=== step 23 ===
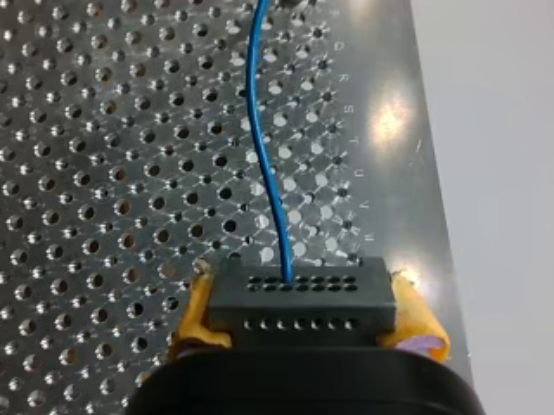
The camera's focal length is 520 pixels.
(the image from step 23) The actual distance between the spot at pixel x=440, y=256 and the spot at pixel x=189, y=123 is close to 172 millimetres.
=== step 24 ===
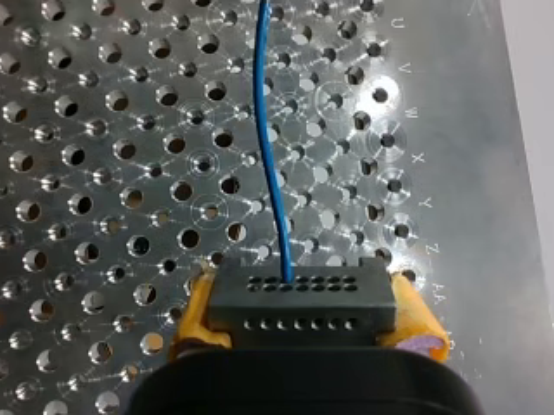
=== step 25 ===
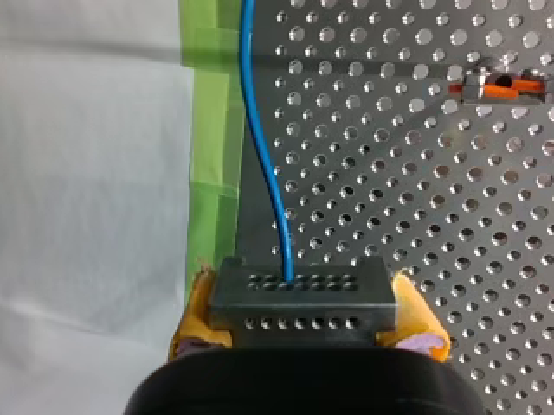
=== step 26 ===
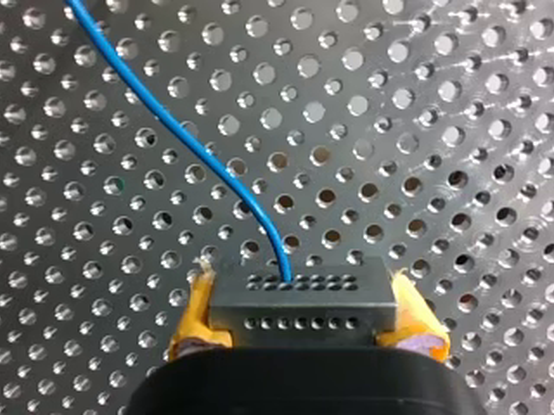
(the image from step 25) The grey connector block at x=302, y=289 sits 121 millimetres from the camera.
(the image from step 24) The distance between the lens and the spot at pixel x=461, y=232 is 226 millimetres.
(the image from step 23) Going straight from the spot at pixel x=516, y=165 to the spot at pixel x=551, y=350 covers 118 millimetres.
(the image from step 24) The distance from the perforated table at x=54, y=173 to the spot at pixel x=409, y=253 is 151 millimetres.
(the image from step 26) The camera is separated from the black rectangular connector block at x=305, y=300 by 123 millimetres.
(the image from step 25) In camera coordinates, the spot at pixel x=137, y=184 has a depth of 417 millimetres.
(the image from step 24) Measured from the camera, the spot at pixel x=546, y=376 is 224 millimetres away.
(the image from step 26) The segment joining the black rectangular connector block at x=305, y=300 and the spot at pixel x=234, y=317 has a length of 18 millimetres.
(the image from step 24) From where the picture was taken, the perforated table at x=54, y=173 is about 213 millimetres away.
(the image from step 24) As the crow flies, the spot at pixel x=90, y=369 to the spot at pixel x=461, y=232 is 165 millimetres.
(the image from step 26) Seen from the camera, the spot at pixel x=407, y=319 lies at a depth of 124 millimetres.
